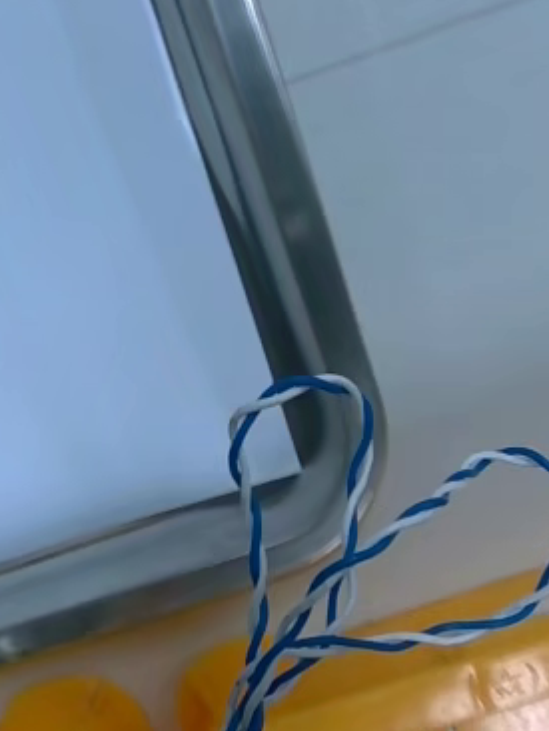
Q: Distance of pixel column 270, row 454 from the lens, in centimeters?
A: 23.4 centimeters
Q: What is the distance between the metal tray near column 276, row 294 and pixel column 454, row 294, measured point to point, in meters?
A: 0.054 meters
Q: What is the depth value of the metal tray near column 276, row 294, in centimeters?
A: 22.6 centimeters
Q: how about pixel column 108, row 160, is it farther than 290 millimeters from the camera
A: no
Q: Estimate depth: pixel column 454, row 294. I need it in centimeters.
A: 24.0 centimeters
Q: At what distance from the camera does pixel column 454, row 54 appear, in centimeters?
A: 23.1 centimeters
